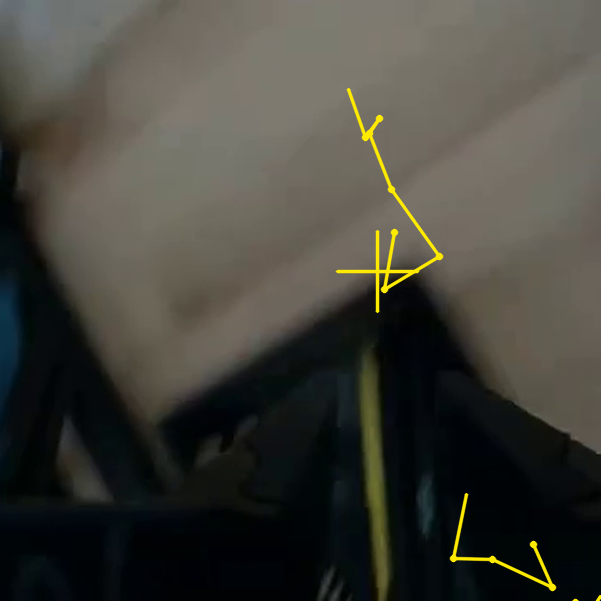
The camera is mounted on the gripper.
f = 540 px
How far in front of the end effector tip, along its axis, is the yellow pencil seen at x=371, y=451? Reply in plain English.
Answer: Depth-wise, along the approach, the yellow pencil seen at x=371, y=451 lies in front of the fingers by 97 mm.
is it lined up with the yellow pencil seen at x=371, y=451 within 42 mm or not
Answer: No
